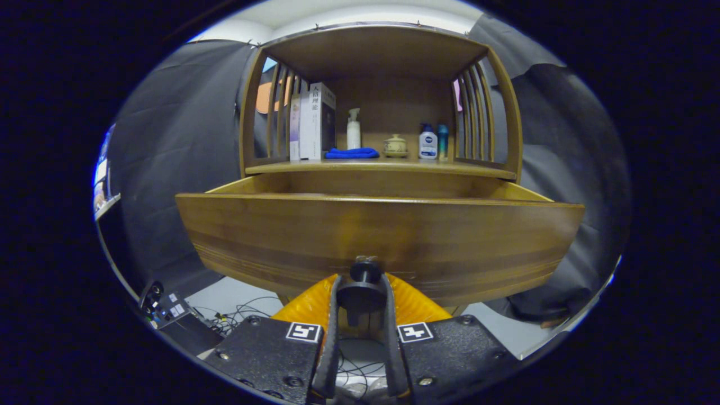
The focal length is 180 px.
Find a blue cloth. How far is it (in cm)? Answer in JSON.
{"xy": [363, 152], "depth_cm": 47.7}
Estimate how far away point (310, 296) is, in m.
0.10
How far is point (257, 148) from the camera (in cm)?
99.1
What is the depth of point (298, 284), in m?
0.16
